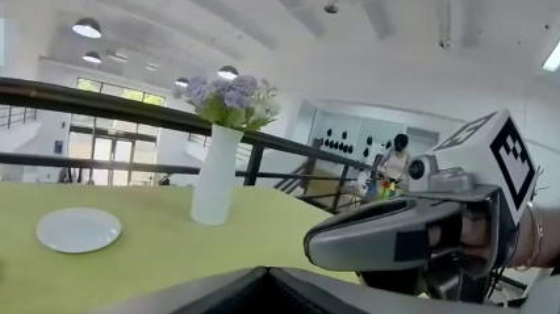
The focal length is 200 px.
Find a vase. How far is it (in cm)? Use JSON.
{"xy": [214, 185], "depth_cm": 44.7}
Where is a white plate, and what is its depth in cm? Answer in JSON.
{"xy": [91, 230], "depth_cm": 27.1}
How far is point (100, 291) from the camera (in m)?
0.18
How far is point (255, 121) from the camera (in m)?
0.43
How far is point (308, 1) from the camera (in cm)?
287.9
